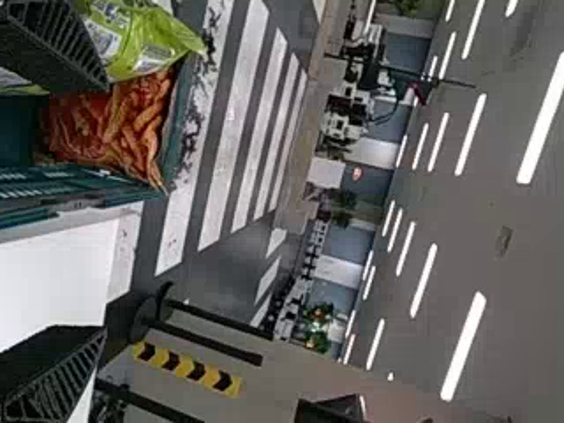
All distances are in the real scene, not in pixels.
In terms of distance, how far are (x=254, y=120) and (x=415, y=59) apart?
11534 millimetres

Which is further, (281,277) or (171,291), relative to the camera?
(281,277)

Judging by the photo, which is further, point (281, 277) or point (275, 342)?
point (281, 277)

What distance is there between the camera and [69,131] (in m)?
0.40

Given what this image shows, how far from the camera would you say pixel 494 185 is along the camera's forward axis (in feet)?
14.99

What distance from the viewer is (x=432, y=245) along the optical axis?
255.52 inches

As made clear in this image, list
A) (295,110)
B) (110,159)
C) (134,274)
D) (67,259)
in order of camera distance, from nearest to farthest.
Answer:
(110,159) → (67,259) → (134,274) → (295,110)

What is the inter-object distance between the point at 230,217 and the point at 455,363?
2.81 m

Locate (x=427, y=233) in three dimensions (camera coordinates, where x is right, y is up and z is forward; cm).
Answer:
(262.5, -40.1, 715.1)

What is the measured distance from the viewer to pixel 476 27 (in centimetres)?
777.6

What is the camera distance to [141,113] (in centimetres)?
35.8

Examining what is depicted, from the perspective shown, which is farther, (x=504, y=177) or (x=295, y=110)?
(x=295, y=110)

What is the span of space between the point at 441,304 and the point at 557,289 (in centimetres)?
250.2

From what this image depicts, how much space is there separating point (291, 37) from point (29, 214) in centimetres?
481.5

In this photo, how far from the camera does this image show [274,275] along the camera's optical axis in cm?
845.8

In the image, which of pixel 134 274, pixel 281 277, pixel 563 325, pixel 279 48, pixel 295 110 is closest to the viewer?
pixel 134 274

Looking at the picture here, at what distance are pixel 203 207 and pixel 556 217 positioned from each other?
110.01 inches

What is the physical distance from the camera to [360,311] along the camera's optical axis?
1236.1cm

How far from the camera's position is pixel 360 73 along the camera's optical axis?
8.86 m

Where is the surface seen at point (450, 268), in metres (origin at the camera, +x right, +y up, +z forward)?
(2.254, -0.773, 5.317)

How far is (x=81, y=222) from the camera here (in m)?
0.55

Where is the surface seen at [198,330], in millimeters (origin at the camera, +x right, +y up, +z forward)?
(-707, -1001, 3170)

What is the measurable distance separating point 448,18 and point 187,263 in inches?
449.54
